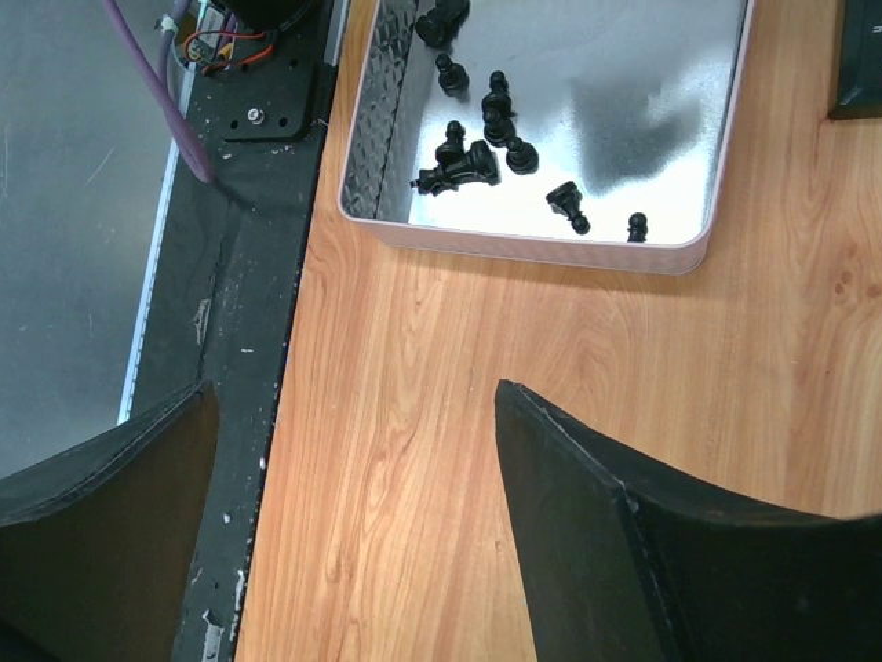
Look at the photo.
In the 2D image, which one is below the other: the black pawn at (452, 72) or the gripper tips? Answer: the gripper tips
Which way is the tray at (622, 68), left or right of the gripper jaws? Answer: right
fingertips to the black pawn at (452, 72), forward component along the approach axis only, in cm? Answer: 23.9 cm
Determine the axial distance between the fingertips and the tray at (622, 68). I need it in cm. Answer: 20.9 cm
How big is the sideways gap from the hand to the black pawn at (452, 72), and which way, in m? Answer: right: 0.060 m
